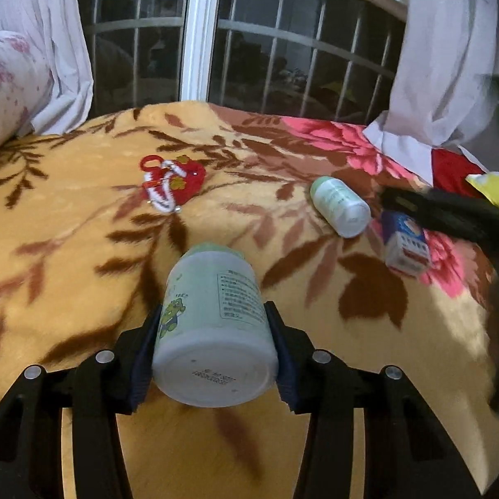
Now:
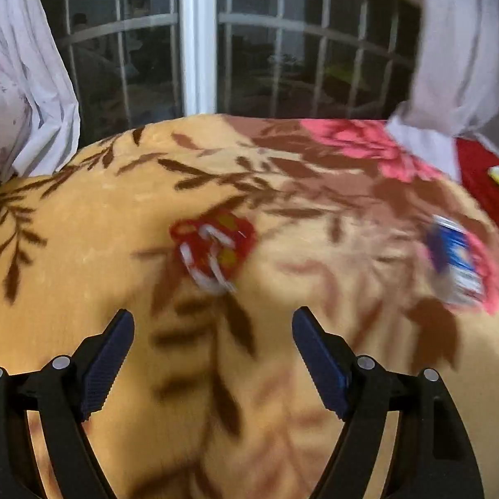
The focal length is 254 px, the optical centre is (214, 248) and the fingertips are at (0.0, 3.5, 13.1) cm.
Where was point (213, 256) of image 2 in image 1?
[166, 180]
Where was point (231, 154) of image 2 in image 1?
[210, 133]
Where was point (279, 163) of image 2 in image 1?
[250, 143]
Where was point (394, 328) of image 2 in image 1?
[325, 270]
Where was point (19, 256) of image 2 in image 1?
[24, 183]
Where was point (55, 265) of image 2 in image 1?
[50, 190]
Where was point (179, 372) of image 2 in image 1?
[120, 257]
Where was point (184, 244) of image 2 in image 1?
[147, 173]
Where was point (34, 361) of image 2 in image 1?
[15, 246]
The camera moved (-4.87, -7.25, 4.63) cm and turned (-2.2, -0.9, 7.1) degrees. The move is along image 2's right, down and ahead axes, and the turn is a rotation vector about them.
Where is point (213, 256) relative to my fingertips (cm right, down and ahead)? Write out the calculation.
Same point in image 1: (166, 180)
Lens distortion: small
Without the rotation = (166, 180) rotated by (2.2, 0.9, -7.1) degrees = (161, 176)
Disparity in y = 176 - 256 = -80 px
Pixels from centre = 176 - 248 = -72 px
Depth = (focal length * move down - pixels from centre * move ahead) / disparity = (254 * (-7.25) - (-72) * 4.63) / (-80) = (-1841.5 - (-333.36)) / (-80) = -1508.14 / (-80) = 18.9 cm
Right of the camera = (x - centre x) * depth / focal length = (213 - 214) * 18.9 / 254 = -0.1 cm
Down from the camera = (y - centre y) * depth / focal length = (256 - 248) * 18.9 / 254 = 0.6 cm
Offset = (right, down, depth) - fingertips = (-0.1, 0.6, 18.9) - (0.0, 3.5, 13.1) = (-0.1, -2.9, 5.8) cm
Between the fingers? no
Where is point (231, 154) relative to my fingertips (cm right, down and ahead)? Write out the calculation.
Same point in image 1: (210, 133)
Lens distortion: too large to triangulate
Depth by eye ~ 33.7 cm
Right of the camera ~ 2.4 cm
Down from the camera ~ -13.1 cm
Offset = (right, down, depth) - fingertips = (2.4, -13.1, 33.7) - (0.0, 3.5, 13.1) = (2.4, -16.6, 20.6) cm
Between the fingers? no
